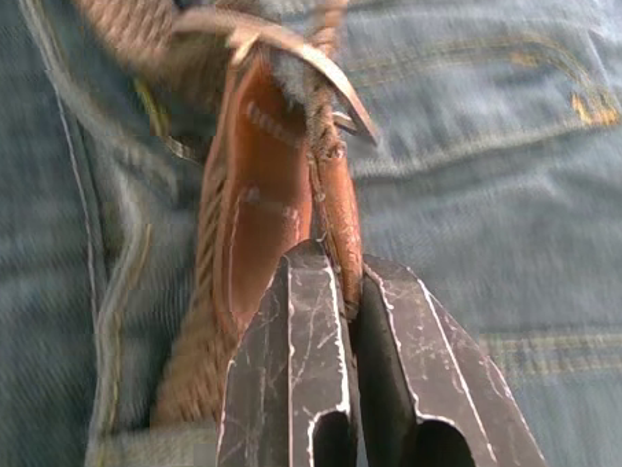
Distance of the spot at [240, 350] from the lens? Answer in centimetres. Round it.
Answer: 7
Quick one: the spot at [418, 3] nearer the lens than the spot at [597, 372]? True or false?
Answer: False
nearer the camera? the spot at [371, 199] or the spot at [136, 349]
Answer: spot at [136, 349]
